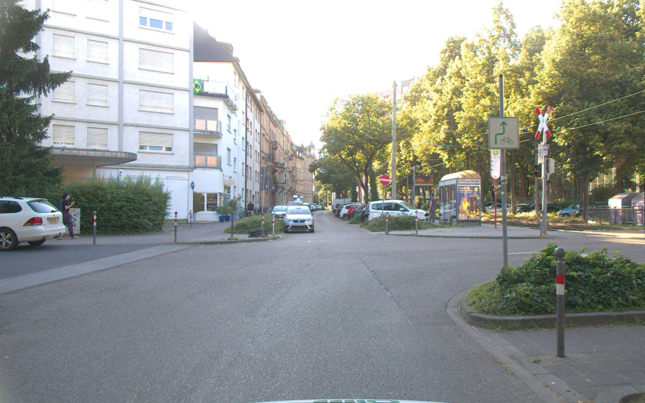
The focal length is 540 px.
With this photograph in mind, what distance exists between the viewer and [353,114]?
167 feet

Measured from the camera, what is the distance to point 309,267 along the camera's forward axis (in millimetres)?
11953

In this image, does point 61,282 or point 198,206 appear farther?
point 198,206

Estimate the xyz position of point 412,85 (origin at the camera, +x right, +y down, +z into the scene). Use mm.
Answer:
(12332, -15656, 78854)

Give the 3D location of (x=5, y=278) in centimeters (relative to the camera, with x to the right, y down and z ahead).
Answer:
(-642, 152, 1083)

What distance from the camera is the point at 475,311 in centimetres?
697

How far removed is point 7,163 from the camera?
68.4 feet

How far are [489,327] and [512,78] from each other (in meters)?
36.9

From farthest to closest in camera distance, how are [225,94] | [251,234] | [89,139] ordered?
[225,94] > [89,139] > [251,234]

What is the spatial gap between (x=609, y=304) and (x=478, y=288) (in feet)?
6.14

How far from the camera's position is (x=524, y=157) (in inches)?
2158

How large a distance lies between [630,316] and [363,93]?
150 ft

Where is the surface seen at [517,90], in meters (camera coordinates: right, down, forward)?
(13.56, -7.34, 38.86)

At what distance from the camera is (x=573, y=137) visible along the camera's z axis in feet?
115

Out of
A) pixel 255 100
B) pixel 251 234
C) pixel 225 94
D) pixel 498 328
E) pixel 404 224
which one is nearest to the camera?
pixel 498 328

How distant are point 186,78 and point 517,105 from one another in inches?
967

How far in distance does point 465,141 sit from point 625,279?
4237 cm

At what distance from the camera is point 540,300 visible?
22.2ft

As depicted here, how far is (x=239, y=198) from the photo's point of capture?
5931cm

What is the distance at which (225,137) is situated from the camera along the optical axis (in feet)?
161

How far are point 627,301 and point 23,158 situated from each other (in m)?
23.0

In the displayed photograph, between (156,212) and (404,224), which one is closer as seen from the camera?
(156,212)
